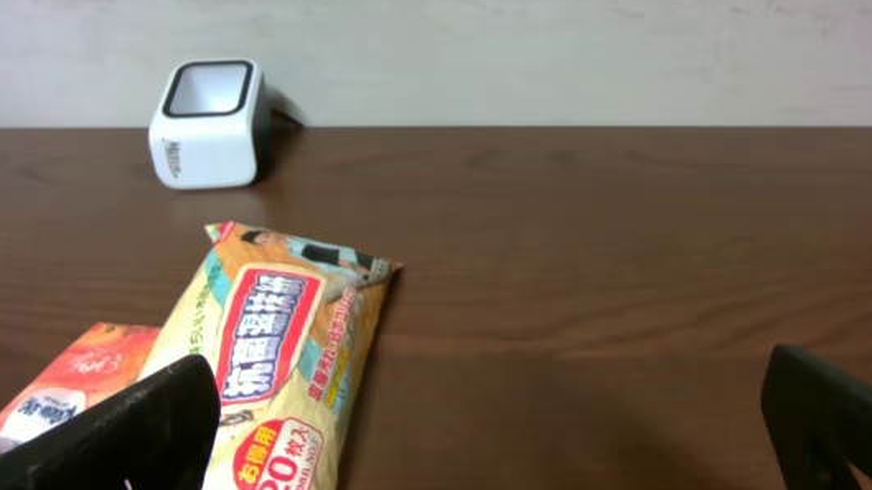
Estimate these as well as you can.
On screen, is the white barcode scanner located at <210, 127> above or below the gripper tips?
above
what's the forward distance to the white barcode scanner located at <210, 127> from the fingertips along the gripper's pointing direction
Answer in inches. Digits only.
14.7
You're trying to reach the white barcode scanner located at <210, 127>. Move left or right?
left
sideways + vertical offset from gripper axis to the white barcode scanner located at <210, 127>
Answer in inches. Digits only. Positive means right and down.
-9.3, 2.3
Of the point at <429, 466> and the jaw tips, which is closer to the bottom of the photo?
the point at <429, 466>
